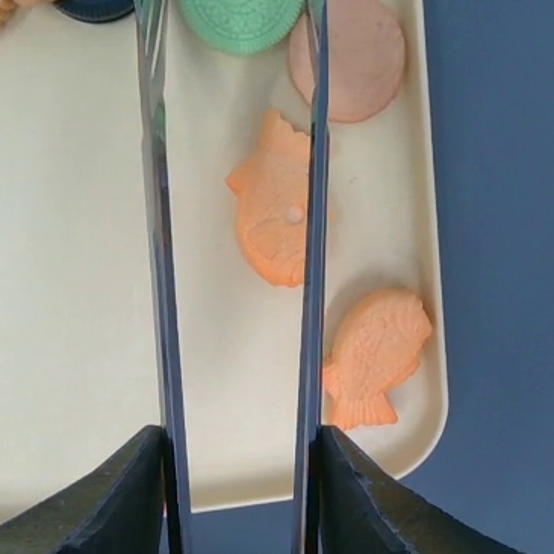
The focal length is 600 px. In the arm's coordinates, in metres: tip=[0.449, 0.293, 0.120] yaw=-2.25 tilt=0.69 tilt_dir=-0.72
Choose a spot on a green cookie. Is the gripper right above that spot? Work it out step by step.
Green cookie: pixel (244, 17)
Where the gripper would land: (236, 364)
Error right in the picture ≈ 0.002 m
Error up in the picture ≈ 0.123 m
Picture right, in the arm's axes = (cos(yaw), sin(yaw)) = (cos(-2.25), sin(-2.25)) = (-0.628, -0.778)
Picture up, in the arm's axes = (-sin(yaw), cos(yaw)) = (0.778, -0.628)
Move = error right * picture right + error up * picture up = 0.002 * (-0.628, -0.778) + 0.123 * (0.778, -0.628) = (0.094, -0.079) m
Goal = tip + move = (0.449, 0.293) + (0.094, -0.079) = (0.543, 0.214) m
Length of the move = sqrt(0.094^2 + (-0.079)^2) = 0.123 m
Lined up (within 0.02 m)? 0.123 >= 0.02, so no
